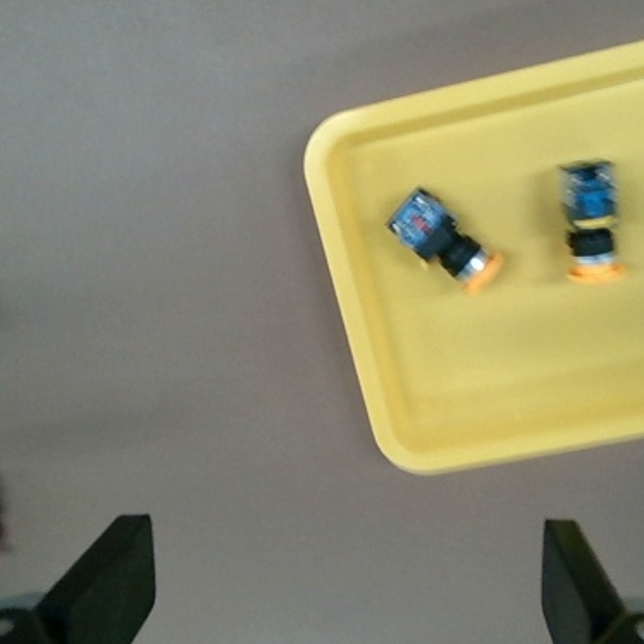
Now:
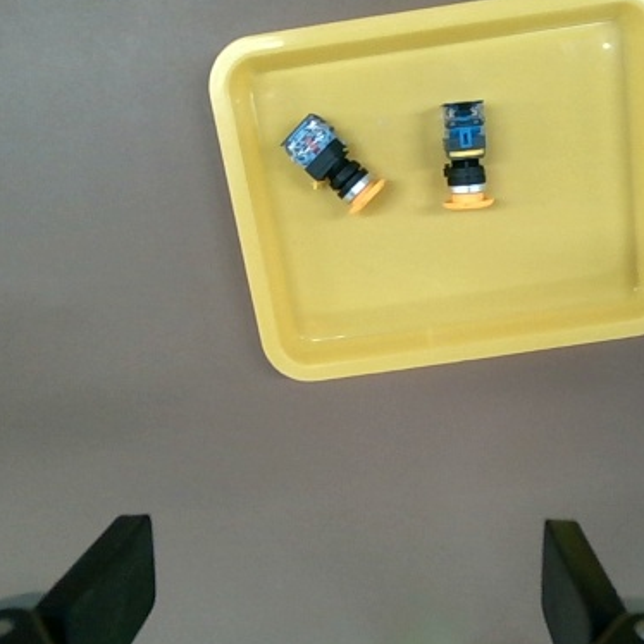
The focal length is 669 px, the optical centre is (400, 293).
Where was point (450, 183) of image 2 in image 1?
[574, 253]
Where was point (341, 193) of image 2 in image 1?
[454, 272]
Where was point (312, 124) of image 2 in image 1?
[418, 200]
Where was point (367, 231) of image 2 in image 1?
[481, 307]
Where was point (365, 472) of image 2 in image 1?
[489, 560]
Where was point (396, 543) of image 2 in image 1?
[525, 632]
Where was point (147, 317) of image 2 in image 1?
[248, 409]
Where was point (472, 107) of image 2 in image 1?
[597, 170]
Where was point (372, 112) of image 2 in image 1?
[482, 179]
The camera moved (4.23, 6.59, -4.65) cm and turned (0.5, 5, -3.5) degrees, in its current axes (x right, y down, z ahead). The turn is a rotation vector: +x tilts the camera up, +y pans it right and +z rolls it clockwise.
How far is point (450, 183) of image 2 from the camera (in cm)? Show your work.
In image 1: (574, 253)
Lens distortion: small
Without the rotation = (574, 253) rotated by (-0.5, -5, 3.5) degrees = (515, 268)
Disparity in y = 268 - 183 = 85 px
Pixels from centre = 268 - 293 = -25 px
Depth = (focal length * move down - pixels from centre * move ahead) / disparity = (669 * 6.59 - (-25) * (-4.65)) / 85 = (4408.71 - 116.25) / 85 = 4292.46 / 85 = 50.5 cm
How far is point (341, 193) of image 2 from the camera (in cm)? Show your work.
In image 1: (454, 272)
Lens distortion: small
Without the rotation = (454, 272) rotated by (-0.5, -5, 3.5) degrees = (397, 279)
Disparity in y = 279 - 193 = 86 px
Pixels from centre = 279 - 293 = -14 px
Depth = (focal length * move down - pixels from centre * move ahead) / disparity = (669 * 6.59 - (-14) * (-4.65)) / 86 = (4408.71 - 65.1) / 86 = 4343.61 / 86 = 50.5 cm
